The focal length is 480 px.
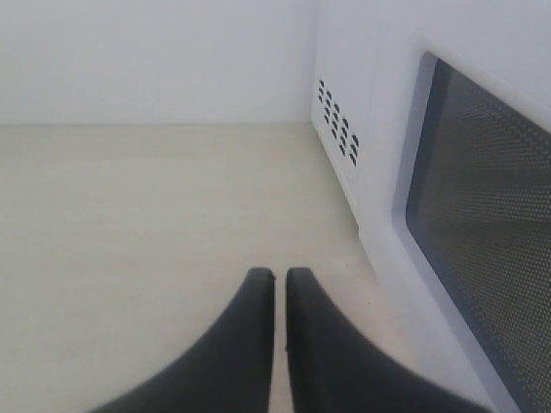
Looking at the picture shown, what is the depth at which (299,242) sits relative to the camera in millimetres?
447

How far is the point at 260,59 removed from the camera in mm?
604

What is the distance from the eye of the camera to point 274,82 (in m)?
0.624

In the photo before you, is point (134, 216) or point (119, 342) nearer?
point (119, 342)

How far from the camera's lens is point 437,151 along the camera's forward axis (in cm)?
30.7

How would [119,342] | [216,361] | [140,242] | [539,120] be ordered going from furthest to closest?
1. [140,242]
2. [119,342]
3. [539,120]
4. [216,361]

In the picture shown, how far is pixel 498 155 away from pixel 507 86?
41 mm

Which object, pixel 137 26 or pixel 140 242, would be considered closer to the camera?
pixel 140 242

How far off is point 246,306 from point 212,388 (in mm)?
30

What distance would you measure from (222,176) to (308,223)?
0.130 m

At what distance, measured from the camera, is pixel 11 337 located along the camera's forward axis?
1.150 feet

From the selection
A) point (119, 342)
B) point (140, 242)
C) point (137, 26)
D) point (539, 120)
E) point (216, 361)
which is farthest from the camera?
point (137, 26)

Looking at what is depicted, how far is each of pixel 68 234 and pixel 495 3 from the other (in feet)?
1.295

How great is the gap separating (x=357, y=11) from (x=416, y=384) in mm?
415

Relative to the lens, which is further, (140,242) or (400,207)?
(140,242)

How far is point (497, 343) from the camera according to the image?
0.834ft

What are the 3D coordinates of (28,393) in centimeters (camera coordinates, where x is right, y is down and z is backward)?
(-15.6, 11.8, -31.3)

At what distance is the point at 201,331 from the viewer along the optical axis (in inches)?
14.11

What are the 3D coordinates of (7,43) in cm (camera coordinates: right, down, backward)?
(-31.3, -19.1, -56.5)

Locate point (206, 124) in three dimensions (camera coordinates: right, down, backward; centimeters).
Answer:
(-9.5, -11.3, -65.8)

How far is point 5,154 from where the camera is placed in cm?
58.4

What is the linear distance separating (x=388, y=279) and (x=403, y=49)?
0.173 meters

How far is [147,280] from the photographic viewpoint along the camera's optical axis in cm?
40.3
